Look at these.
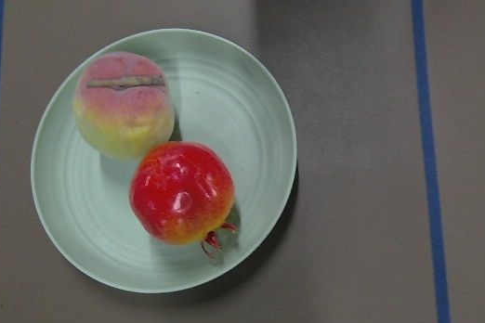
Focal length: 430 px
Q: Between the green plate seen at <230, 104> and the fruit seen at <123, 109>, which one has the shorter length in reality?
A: fruit
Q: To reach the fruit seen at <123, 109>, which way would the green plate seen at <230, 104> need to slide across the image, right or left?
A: left
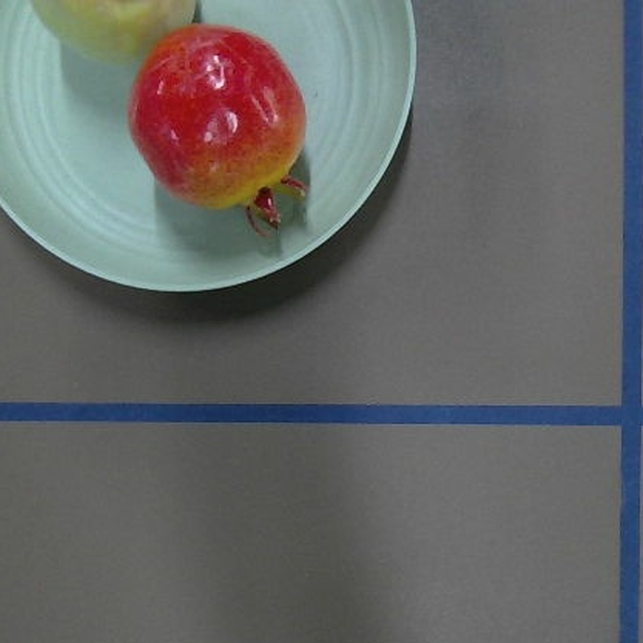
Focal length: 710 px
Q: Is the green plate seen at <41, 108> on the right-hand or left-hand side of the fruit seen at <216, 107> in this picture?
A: left
